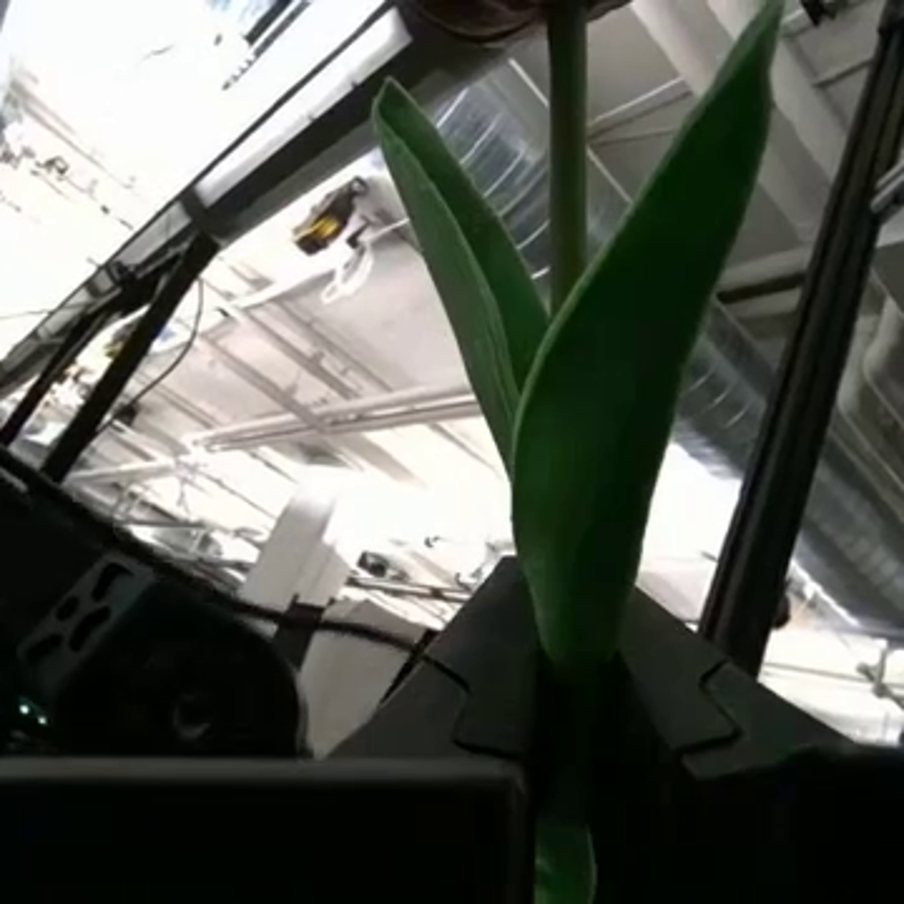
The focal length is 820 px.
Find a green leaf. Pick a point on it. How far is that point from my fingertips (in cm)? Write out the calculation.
Where the fingertips would meet: at (555, 601), depth ≈ 11.0 cm
Green leaf: at (616, 347), depth ≈ 7.6 cm
Ahead = object depth − fingertip depth = 7.6 − 11.0 = -3.4 cm
Right of the fingertips ≈ 0.3 cm
Down from the fingertips ≈ -2.9 cm
Straight-line distance = √(ahead² + right² + down²) = √((-3.4)² + 0.3² + (-2.9)²) = 4.5 cm
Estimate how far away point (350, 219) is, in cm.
340.5
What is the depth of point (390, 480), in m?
5.277
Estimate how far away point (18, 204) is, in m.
4.054
